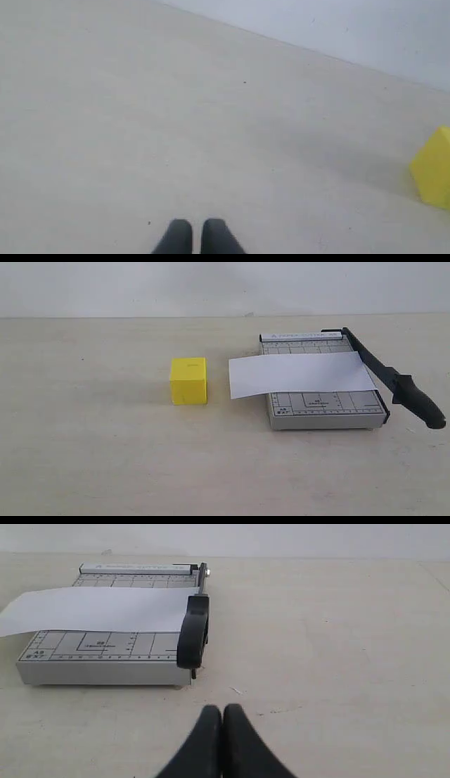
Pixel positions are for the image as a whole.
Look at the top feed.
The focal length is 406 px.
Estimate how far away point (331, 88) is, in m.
0.573
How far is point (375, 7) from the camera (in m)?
0.598
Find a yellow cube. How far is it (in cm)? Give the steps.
Position in the image: (444, 169)
Edges: (438, 127), (438, 207)
Span in pixels = 207 - 127 = 80 px
True span ≈ 8.2 cm
Depth = focal length * true span / span in pixels = 406 * 8.2 / 80 = 41.6 cm
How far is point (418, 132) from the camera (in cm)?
53.2
